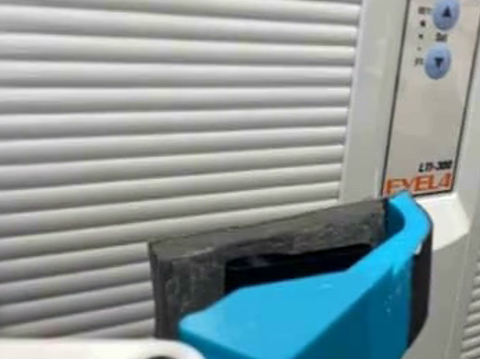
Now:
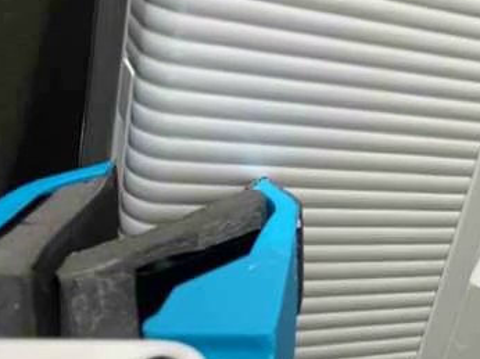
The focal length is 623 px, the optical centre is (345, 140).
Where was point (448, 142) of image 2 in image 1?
[313, 111]
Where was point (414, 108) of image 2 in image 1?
[268, 80]
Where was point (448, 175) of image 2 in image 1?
[320, 145]
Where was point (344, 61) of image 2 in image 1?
[180, 38]
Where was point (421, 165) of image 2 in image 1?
[287, 138]
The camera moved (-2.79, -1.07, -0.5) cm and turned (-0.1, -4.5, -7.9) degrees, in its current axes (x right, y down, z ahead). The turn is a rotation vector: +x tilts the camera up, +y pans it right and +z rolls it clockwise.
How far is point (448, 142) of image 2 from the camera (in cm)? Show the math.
In image 1: (313, 111)
Lens distortion: small
Without the rotation = (313, 111) rotated by (0.1, 4.5, 7.9) degrees = (366, 109)
Parallax in x = 366 - 448 = -82 px
Pixels from centre = 366 - 345 = 21 px
Depth = (focal length * move right - pixels from centre * move ahead) / parallax = (623 * (-2.79) - 21 * (-0.5)) / (-82) = (-1738.17 - (-10.5)) / (-82) = -1727.67 / (-82) = 21.1 cm
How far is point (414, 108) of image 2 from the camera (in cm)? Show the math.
In image 1: (268, 80)
Lens distortion: small
Without the rotation = (268, 80) rotated by (0.1, 4.5, 7.9) degrees = (326, 73)
Parallax in x = 326 - 414 = -88 px
Pixels from centre = 326 - 345 = -19 px
Depth = (focal length * move right - pixels from centre * move ahead) / parallax = (623 * (-2.79) - (-19) * (-0.5)) / (-88) = (-1738.17 - 9.5) / (-88) = -1747.67 / (-88) = 19.9 cm
